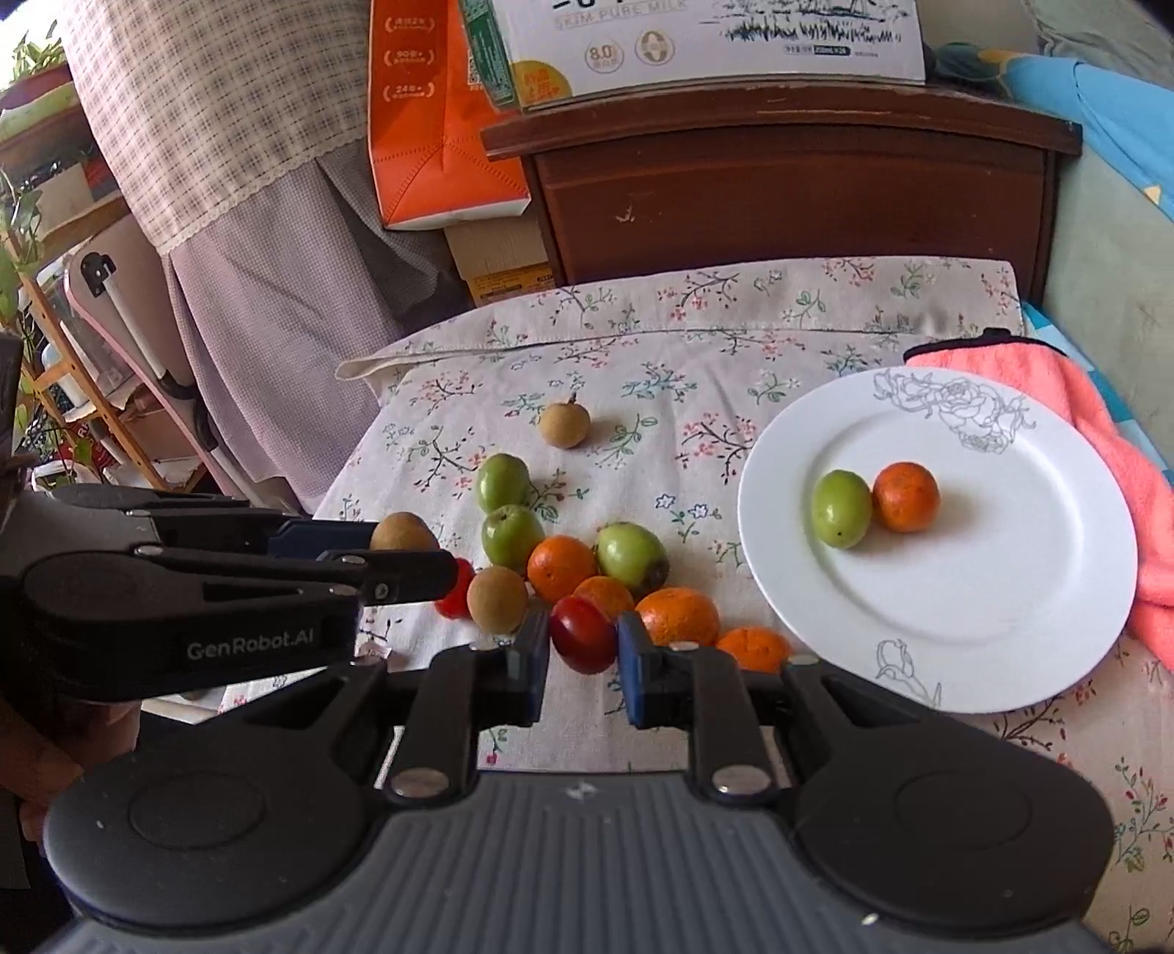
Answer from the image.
1. Which of the two, the red cherry tomato or the lone stemmed brown fruit, is further from the camera?
The lone stemmed brown fruit
2. What's the minimum gripper opening that fits around the lone stemmed brown fruit?
1.2 inches
3. The white plate is how far from the camera?
5.9 inches
